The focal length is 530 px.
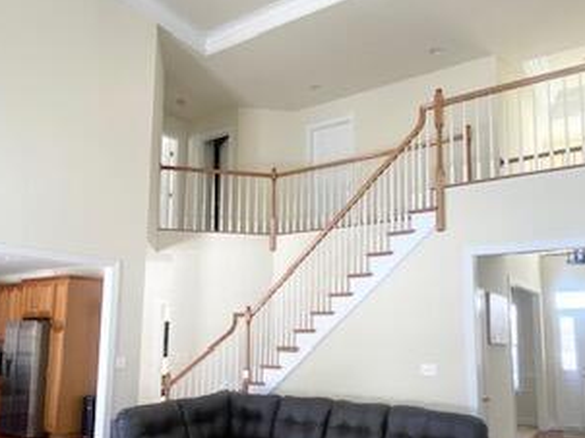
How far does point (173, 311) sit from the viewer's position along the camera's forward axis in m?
7.12

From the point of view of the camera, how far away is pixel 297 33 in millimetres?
6847

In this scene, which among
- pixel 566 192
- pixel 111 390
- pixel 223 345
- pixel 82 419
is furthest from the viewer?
pixel 82 419

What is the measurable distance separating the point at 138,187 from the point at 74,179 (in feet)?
2.60

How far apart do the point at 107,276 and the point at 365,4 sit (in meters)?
4.18

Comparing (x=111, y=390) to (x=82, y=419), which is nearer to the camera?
(x=111, y=390)

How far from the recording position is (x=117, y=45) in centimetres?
616

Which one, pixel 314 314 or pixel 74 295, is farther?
pixel 74 295

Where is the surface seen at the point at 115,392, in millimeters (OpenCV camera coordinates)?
(-1858, 1851, 5508)

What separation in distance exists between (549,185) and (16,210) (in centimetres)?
485

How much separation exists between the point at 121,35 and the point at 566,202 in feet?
16.3

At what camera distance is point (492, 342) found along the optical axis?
541cm

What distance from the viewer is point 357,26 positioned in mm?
6648

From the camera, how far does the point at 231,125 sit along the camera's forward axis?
9.03 meters

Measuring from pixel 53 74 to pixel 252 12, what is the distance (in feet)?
8.71

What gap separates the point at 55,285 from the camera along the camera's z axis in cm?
788

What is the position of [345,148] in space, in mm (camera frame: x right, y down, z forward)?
(857, -1064, 8421)

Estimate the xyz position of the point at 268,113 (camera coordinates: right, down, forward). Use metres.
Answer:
(-0.37, -1.67, 8.87)

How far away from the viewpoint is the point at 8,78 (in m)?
5.03

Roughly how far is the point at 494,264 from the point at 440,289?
37.7 inches

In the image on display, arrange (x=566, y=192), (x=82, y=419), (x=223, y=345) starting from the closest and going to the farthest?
1. (x=566, y=192)
2. (x=223, y=345)
3. (x=82, y=419)

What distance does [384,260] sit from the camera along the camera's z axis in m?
5.60

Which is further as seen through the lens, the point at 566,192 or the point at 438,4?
the point at 438,4
